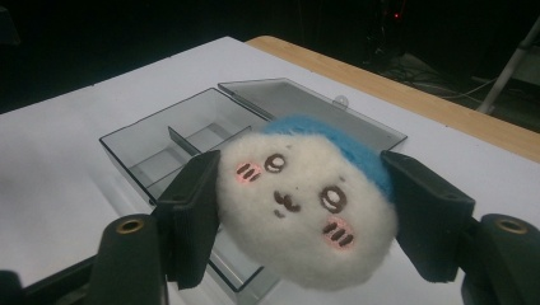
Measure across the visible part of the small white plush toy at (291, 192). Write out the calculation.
Actual size ≈ 5.6 cm
Edges: (220, 152), (388, 248)
Size in pixels = √((388 - 220)² + (248 - 152)²) = 193 px
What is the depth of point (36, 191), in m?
0.253
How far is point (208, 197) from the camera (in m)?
0.072
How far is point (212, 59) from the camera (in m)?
0.464
